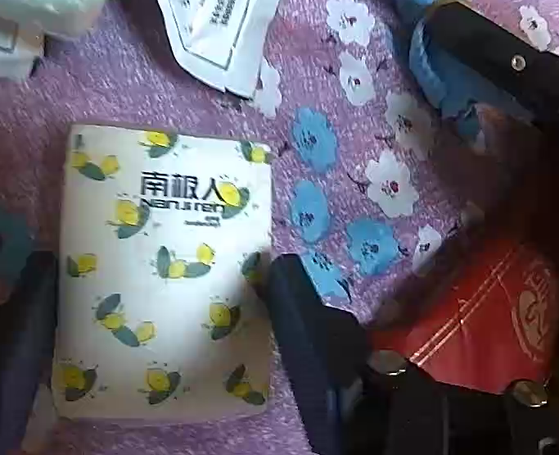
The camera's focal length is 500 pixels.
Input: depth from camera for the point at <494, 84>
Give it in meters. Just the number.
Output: 0.161
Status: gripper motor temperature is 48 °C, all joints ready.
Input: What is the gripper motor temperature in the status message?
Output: 48 °C
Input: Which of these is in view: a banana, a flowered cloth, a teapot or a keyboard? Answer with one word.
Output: Cloth
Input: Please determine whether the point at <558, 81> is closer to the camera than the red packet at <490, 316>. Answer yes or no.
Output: Yes.
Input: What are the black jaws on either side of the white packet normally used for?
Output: Gripping and holding objects
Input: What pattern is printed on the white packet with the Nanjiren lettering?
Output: Yellow lemons with green leaves
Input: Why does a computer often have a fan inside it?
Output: A fan moves air through the computer to keep its parts from overheating.
